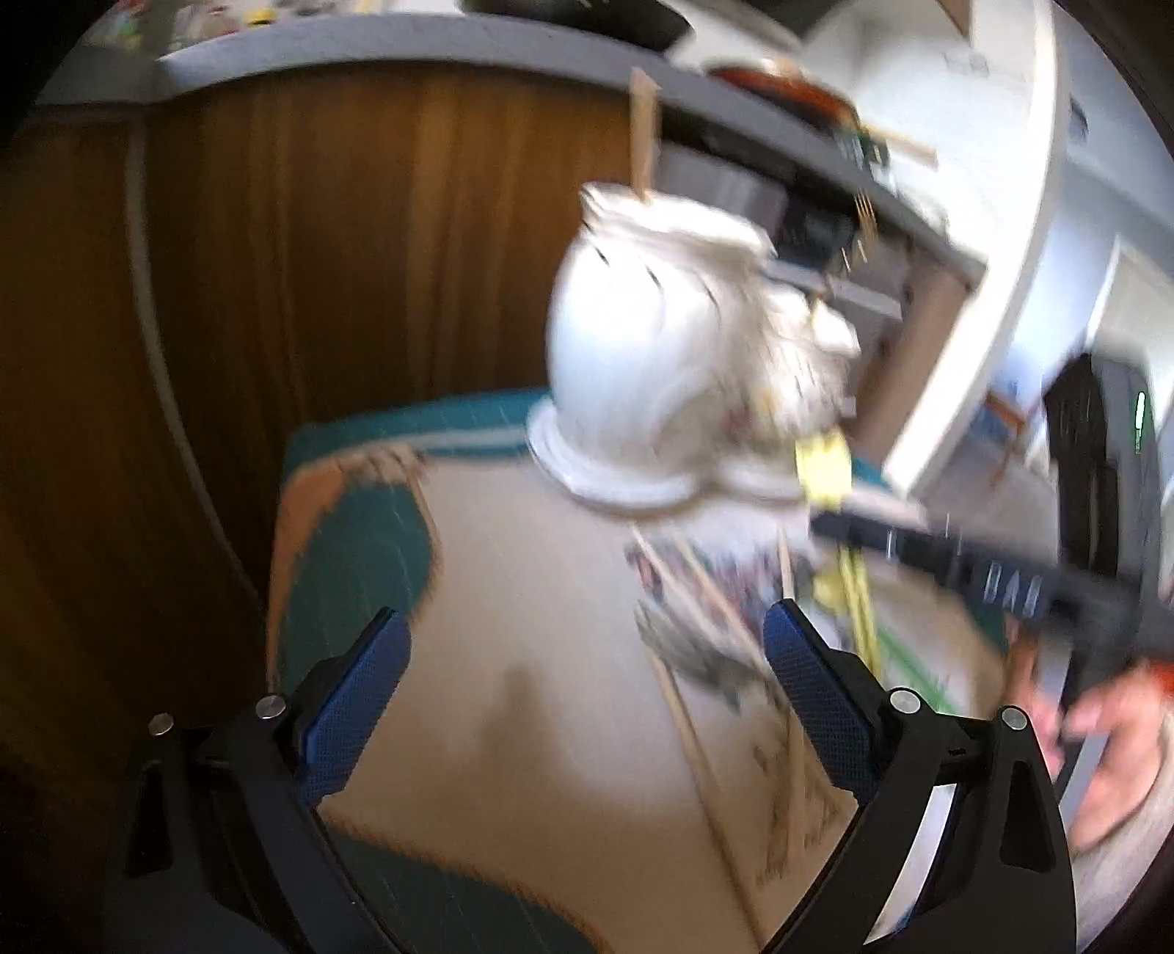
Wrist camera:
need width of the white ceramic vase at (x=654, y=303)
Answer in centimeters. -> 9.2
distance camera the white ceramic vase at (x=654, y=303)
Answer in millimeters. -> 163
